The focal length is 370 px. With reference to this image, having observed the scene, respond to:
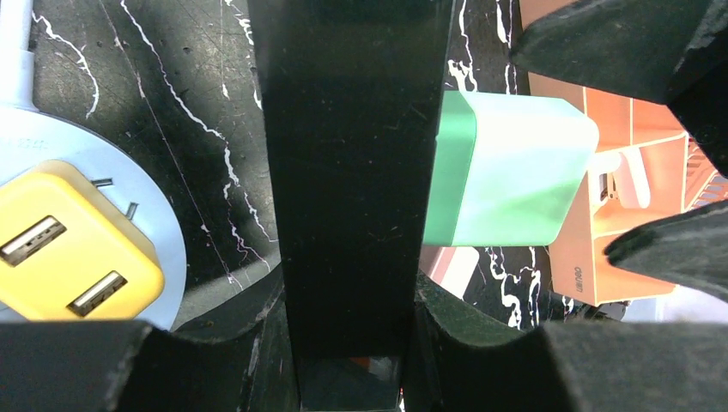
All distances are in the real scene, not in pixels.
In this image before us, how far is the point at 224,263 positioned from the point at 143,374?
0.149 meters

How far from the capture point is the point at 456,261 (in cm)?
24.3

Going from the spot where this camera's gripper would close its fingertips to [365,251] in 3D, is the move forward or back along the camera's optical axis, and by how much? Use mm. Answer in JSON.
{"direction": "back", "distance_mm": 70}

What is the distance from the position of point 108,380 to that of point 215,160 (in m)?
0.149

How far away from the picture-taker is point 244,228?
0.183 m

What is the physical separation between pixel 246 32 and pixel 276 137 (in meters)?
0.129

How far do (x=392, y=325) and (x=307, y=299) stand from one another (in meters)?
0.023

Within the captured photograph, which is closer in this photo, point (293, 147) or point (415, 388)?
point (293, 147)

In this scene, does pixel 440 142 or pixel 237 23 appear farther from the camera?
pixel 237 23

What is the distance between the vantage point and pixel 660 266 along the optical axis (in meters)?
0.076

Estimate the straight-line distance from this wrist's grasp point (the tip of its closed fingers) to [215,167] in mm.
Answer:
75

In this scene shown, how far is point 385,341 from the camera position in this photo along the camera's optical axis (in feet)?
0.312

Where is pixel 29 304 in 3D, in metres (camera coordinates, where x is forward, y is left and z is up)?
(0.112, 0.100, -0.029)

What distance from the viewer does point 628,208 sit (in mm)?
340

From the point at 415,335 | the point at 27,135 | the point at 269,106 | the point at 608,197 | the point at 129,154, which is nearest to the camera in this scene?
the point at 269,106

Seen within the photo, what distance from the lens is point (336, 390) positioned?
0.345ft

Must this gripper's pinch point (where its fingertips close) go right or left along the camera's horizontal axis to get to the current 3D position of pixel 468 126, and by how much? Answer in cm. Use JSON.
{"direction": "right", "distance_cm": 2.9}

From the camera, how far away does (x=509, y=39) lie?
0.281m

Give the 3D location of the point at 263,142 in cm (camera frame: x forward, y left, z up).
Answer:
(18.1, 4.6, 3.3)

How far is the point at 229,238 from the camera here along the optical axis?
0.588 feet

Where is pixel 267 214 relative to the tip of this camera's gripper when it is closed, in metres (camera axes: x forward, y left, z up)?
(0.040, 0.043, 0.015)

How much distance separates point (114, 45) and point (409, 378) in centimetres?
15.6

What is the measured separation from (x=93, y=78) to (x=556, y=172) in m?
0.162

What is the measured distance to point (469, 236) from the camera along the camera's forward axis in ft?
0.349

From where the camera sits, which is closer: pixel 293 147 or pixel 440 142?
pixel 293 147

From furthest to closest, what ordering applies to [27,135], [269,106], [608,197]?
[608,197] > [27,135] > [269,106]

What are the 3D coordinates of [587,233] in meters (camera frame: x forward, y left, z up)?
(0.332, -0.207, -0.021)
